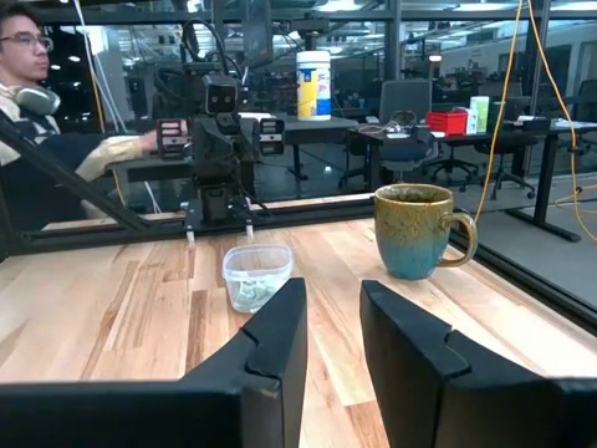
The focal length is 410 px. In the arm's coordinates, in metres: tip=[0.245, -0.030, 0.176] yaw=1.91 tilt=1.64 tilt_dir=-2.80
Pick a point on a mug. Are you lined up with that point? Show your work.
Mug: pixel (413, 205)
Going straight down, the gripper lands: below the picture
Gap right in the picture ≈ 0.122 m
Gap up in the picture ≈ 0.376 m
Picture right, in the arm's axes = (cos(yaw), sin(yaw)) = (cos(1.91), sin(1.91)) = (-0.333, 0.943)
Picture up, in the arm's axes = (-sin(yaw), cos(yaw)) = (-0.943, -0.333)
Move = gap right * picture right + gap up * picture up = 0.122 * (-0.333, 0.943) + 0.376 * (-0.943, -0.333) = (-0.395, -0.010) m
Goal = tip + move = (0.245, -0.030) + (-0.395, -0.010) = (-0.150, -0.040) m
Length of the move = sqrt((-0.395)^2 + (-0.010)^2) = 0.395 m
Lined up (within 0.02 m)? 0.395 >= 0.02, so no
